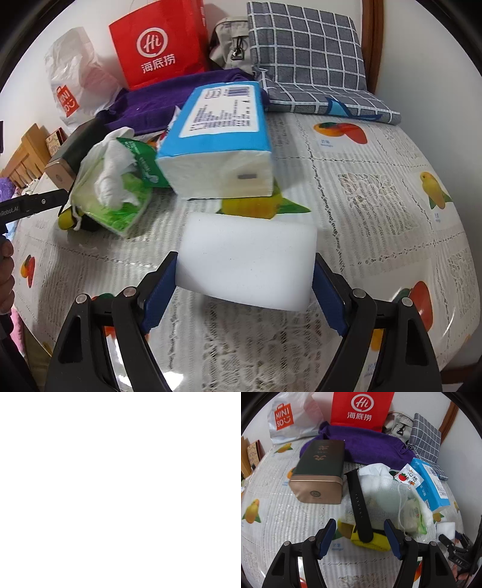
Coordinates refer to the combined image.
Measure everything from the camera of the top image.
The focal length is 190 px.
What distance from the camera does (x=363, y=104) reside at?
0.234m

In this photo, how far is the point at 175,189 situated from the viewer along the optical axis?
15.7cm

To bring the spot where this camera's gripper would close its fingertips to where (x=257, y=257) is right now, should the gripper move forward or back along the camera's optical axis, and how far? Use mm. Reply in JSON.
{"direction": "back", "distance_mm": 34}

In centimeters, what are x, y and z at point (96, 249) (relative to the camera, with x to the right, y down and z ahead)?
(-15.5, 4.6, 14.5)

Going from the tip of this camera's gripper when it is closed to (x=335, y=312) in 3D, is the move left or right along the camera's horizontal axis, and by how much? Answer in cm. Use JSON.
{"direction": "right", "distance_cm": 3.9}

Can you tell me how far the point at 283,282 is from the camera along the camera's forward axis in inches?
3.48

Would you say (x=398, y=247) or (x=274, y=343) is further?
(x=398, y=247)

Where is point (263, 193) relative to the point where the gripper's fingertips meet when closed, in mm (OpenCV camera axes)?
(16, -46, 35)

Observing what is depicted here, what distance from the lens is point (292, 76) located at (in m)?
0.309

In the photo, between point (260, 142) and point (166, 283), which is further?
point (260, 142)

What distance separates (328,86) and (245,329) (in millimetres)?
441

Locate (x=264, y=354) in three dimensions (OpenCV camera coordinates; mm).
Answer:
(13, 96, 91)

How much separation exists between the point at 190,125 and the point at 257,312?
0.156 metres

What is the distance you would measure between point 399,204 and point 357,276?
0.103m

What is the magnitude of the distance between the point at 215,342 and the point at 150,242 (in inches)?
3.90

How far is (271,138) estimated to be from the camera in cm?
21.8

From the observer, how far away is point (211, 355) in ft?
0.303

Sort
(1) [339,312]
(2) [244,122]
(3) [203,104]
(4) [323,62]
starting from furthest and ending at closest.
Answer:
(4) [323,62] → (3) [203,104] → (2) [244,122] → (1) [339,312]

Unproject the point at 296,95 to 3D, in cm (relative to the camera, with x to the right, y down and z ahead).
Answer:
(8.0, -17.1, 24.5)

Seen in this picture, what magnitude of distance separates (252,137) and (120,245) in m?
0.153

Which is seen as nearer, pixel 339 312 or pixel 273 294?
pixel 339 312

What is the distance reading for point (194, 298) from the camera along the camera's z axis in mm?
118

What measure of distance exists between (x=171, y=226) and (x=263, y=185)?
8.8 cm

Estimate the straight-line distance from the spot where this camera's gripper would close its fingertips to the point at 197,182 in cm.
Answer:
7.1

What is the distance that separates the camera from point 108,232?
0.509 feet

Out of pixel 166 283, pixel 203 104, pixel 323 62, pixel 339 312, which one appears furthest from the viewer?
pixel 323 62

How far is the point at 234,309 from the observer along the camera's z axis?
11.2 centimetres
